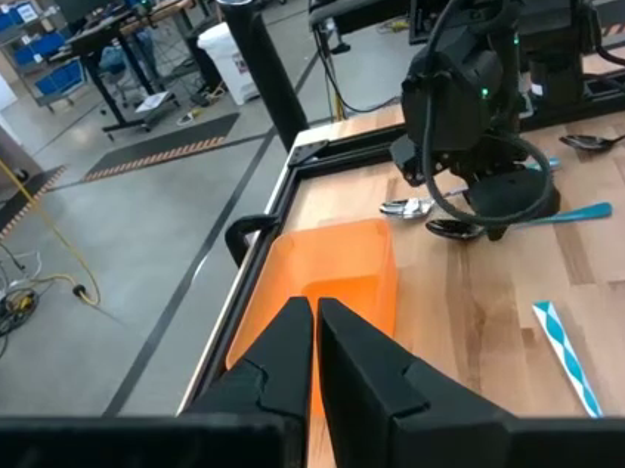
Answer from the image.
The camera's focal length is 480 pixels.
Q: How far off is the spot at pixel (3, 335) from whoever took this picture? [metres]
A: Around 2.430 metres.
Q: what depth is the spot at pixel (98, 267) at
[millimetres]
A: Around 2664 millimetres.
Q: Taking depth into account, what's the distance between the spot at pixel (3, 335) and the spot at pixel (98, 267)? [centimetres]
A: Around 60.2 centimetres.
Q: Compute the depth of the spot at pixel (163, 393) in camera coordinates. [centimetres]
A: Around 171.6 centimetres.
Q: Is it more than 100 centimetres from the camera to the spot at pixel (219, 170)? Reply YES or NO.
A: YES.
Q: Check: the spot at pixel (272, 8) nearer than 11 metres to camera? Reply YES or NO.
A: YES.
